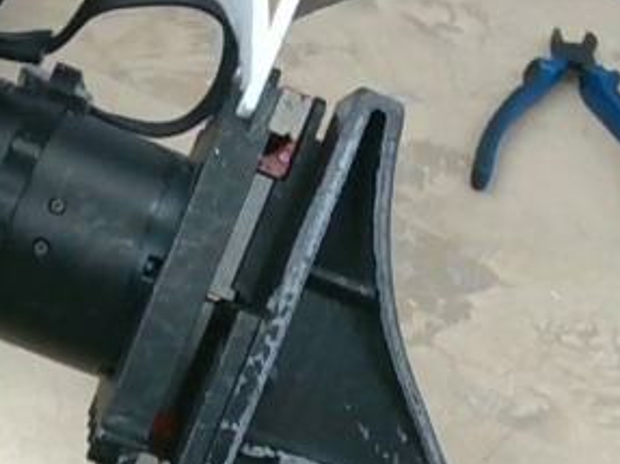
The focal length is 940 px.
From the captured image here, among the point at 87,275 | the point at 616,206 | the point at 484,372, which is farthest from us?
the point at 616,206

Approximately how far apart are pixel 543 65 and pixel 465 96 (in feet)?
0.155

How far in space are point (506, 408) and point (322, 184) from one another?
0.308 meters

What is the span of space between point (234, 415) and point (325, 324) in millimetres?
29

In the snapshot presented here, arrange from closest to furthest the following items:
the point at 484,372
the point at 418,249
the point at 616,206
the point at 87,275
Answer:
the point at 87,275 < the point at 484,372 < the point at 418,249 < the point at 616,206

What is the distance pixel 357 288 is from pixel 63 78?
82mm

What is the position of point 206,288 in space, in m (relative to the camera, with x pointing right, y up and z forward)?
(-0.021, -0.011, 0.188)

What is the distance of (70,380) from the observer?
447 mm

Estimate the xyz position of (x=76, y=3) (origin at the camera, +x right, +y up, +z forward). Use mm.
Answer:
(-155, 150, 624)

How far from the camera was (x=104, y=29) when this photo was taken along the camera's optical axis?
61.0 cm

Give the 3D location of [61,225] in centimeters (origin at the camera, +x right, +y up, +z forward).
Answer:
(-5.2, 0.1, 19.3)

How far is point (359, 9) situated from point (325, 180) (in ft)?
1.563

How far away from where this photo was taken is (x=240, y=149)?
0.634ft

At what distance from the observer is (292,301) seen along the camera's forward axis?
0.189m

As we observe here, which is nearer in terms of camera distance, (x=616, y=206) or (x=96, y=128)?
(x=96, y=128)

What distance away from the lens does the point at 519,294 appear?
516 millimetres

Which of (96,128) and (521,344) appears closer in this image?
(96,128)

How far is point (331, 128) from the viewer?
0.202 metres

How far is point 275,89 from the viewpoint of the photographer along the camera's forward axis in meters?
0.199

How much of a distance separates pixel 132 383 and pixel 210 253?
0.100 ft

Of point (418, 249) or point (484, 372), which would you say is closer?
point (484, 372)

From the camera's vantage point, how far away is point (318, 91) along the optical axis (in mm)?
595

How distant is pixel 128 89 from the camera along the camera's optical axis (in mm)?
579
